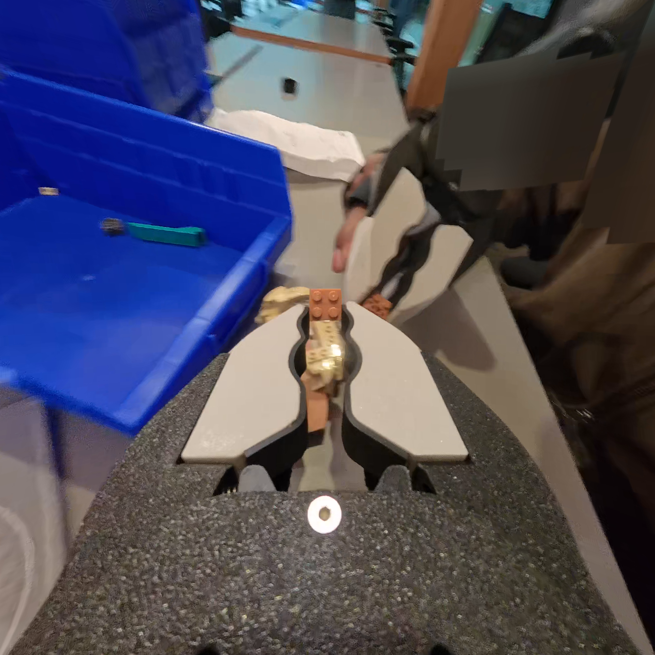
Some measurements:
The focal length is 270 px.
(1) How far from the camera would you say point x=277, y=60 is? No need to be exact. Answer in a sentence.
Solution: I'd estimate 109cm.
(2) Depth-wise, which is further back, point x=122, y=77 or point x=454, y=224? Answer in a sentence.
Solution: Point x=122, y=77 sits farther back.
(3) I need to know: is point x=107, y=396 over 34cm from the camera? (Y/N)
Solution: N
(4) Which sits further from the lens, point x=213, y=4 or point x=138, y=322? Answer in a sentence.
Solution: I think point x=213, y=4.
(5) Please report the distance between the lens and point x=259, y=82. No need to be exact. Tell me briefly.
Solution: About 87cm.
